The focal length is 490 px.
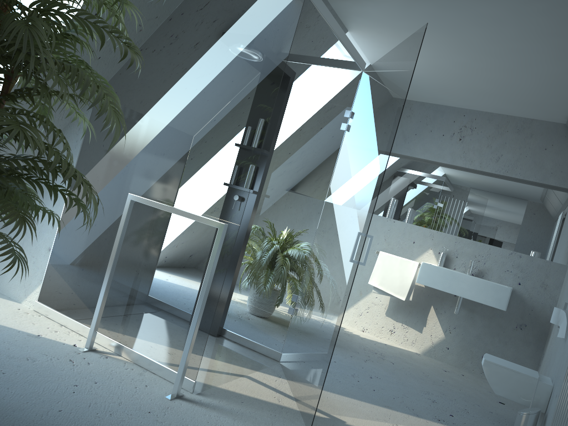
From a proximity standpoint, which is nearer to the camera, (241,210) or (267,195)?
(241,210)

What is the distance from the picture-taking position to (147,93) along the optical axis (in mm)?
2799

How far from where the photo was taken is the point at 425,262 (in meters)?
4.73

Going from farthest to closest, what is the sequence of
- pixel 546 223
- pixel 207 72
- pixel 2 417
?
1. pixel 546 223
2. pixel 207 72
3. pixel 2 417

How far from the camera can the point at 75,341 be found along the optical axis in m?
2.67

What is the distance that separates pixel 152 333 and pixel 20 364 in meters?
0.62

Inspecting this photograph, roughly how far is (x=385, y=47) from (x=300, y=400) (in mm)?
2824

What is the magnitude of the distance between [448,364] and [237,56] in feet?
12.1

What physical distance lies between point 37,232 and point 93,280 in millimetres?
567

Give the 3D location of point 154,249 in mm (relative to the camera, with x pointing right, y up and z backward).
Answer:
(-697, -196, -2649)

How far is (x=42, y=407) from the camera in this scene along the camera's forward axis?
1.92 metres

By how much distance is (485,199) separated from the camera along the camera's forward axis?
492cm

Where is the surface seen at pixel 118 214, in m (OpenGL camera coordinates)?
(-0.93, -0.01, -2.78)

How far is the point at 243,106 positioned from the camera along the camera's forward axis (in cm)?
251

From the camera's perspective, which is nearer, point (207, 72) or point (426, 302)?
point (207, 72)

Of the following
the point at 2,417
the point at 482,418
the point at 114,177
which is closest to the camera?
the point at 2,417

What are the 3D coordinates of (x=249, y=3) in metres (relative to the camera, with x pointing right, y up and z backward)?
(-0.18, 1.09, -2.57)

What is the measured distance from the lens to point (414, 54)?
7.86 ft

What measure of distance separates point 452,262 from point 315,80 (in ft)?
8.07

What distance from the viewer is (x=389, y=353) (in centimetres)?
454

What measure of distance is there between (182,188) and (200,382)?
103cm

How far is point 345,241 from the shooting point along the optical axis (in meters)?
2.65

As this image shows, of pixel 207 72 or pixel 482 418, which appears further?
pixel 482 418
